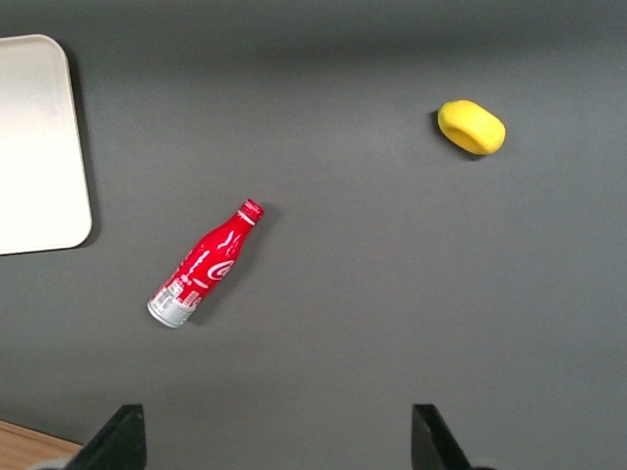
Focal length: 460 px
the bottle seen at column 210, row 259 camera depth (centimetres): 54.3
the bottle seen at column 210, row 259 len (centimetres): 18.3
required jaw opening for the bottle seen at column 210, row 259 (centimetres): 5.0
